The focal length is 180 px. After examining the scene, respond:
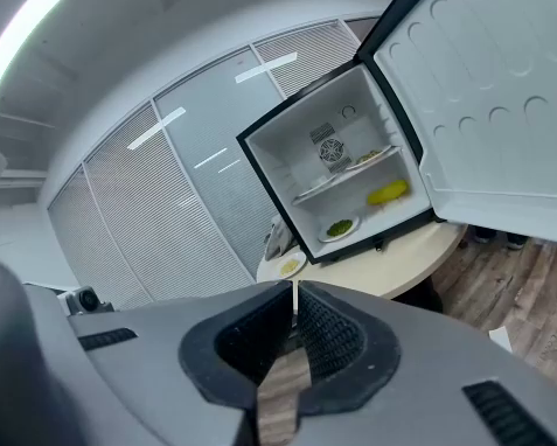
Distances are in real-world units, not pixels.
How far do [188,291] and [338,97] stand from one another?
1.987 m

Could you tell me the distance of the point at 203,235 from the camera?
62.10 inches

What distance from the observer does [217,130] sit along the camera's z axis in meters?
1.402

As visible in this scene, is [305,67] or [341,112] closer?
[341,112]

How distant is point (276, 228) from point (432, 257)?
668 millimetres

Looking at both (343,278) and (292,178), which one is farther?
(292,178)

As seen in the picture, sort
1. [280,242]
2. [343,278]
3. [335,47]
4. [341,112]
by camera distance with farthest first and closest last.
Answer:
[335,47], [280,242], [341,112], [343,278]

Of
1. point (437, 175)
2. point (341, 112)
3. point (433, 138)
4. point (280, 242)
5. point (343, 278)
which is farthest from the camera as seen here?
point (280, 242)

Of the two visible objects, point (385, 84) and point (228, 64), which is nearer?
point (385, 84)

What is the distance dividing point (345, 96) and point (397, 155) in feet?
0.847

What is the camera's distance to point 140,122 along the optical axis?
4.480 feet

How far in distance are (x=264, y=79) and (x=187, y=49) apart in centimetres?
94.9

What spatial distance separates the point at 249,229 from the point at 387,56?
4.855 ft

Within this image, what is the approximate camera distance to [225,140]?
55.90 inches

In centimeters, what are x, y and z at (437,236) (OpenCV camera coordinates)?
(38.8, 4.7, 34.1)

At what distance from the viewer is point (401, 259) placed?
0.372 meters

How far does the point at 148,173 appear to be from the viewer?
1.471m

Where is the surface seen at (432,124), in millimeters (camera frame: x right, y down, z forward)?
(292, -179, 229)

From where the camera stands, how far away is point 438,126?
8.69 inches

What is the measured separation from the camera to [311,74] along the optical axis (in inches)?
51.67

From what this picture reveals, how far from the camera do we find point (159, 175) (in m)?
1.477

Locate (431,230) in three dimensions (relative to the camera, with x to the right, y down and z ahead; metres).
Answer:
(0.397, 0.033, 0.369)

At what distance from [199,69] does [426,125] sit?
1969 millimetres
